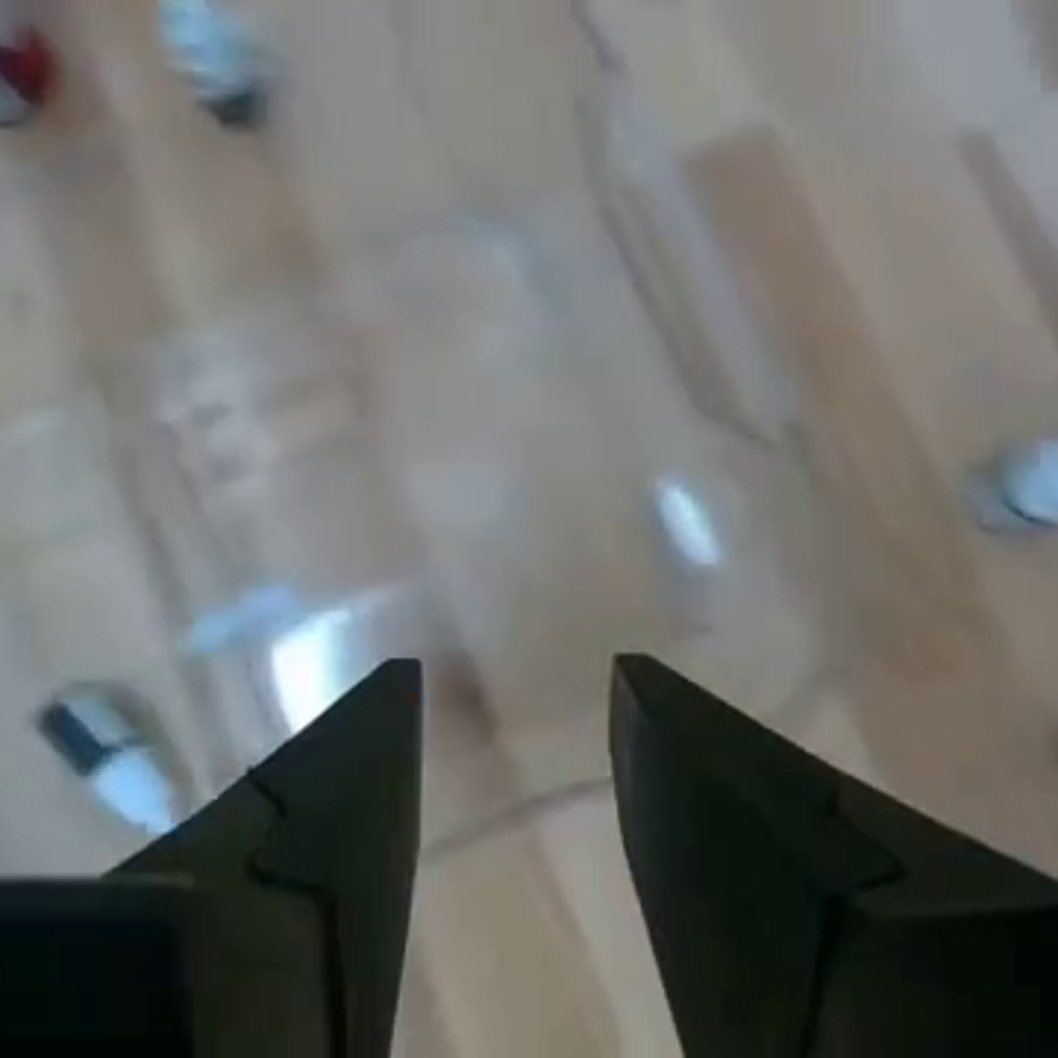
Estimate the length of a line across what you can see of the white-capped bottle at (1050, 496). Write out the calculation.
Physical span ≈ 2.1 cm
Opposite edges: (1050, 442), (1050, 527)
Span in pixels = 527 - 442 = 85 px
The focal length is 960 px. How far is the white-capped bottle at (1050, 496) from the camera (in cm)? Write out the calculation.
Depth = focal length · physical span / span in pixels = 960 · 2.1 / 85 = 23.7 cm
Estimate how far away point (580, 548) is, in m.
0.27
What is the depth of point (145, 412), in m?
0.29
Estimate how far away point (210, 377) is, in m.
0.29
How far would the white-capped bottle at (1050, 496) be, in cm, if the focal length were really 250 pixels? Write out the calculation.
Depth = focal length · physical span / span in pixels = 250 · 2.1 / 85 = 6.2 cm
